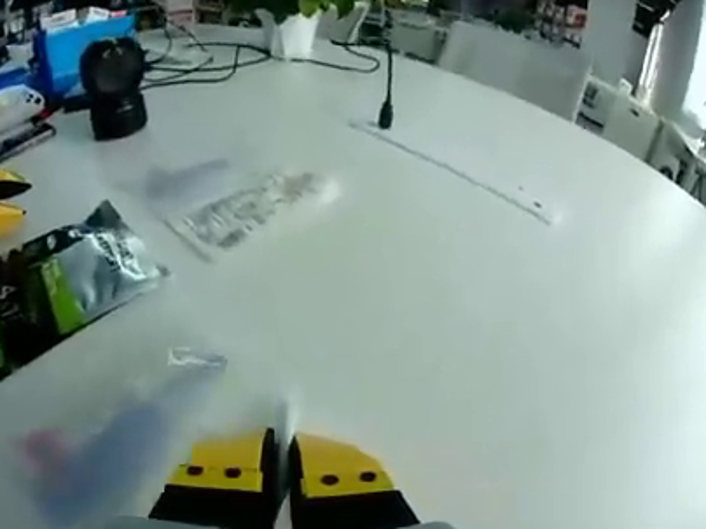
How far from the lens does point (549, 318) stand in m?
0.258

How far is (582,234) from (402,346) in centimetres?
27.6

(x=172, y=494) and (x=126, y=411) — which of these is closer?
(x=172, y=494)

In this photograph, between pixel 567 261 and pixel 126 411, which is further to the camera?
pixel 567 261

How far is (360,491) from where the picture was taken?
0.240ft

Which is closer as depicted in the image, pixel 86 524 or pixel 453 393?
pixel 86 524

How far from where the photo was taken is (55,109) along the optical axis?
1.547 ft

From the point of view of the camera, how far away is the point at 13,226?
24.3 centimetres

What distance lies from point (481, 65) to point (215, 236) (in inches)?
38.74

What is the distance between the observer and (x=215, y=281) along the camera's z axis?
0.240 m

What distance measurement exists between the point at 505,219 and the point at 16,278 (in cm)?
43.9

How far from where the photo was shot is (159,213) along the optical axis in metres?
0.287

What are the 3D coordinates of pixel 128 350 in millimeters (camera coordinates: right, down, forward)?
(-132, 53, 188)

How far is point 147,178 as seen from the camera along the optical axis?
1.068 ft

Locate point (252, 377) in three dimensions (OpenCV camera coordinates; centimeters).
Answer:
(-5.4, 6.3, 19.3)

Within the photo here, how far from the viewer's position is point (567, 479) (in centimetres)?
16.4

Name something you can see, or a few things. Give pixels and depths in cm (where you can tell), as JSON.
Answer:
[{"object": "green-and-silver bag", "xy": [58, 285], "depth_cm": 19.8}, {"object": "printed sheet", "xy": [249, 206], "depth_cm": 30.8}, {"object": "clear pouch", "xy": [128, 423]}, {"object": "tabletop", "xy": [502, 329], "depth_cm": 24.5}]

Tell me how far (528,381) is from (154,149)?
0.436m
